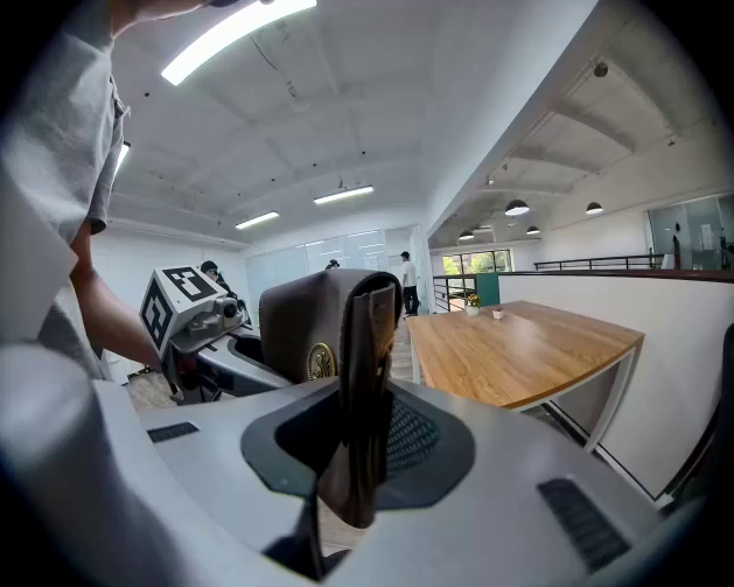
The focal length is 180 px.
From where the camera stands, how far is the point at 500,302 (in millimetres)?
1543

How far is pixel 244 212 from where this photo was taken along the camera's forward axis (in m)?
4.315

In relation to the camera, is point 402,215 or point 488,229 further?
point 488,229

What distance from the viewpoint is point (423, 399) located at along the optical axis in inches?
3.12

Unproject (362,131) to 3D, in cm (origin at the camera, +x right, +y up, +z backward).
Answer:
(-8.8, 289.8, -248.2)

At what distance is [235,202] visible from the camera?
12.365ft

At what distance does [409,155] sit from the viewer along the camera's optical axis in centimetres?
321.4

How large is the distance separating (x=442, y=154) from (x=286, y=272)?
4.584 m

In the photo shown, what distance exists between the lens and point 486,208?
501.8 cm

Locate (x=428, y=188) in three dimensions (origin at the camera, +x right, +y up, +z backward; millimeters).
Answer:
(1367, 2325, -3441)

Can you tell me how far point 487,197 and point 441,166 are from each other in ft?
10.715

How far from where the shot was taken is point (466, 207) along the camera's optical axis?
5043 mm

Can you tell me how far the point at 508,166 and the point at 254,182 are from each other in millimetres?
5857

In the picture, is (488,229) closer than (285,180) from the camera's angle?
No

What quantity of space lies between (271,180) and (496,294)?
15.762 ft

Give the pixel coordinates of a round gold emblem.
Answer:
(320, 362)

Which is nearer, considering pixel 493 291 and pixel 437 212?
pixel 493 291

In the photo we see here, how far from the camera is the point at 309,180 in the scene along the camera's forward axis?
3.660 metres
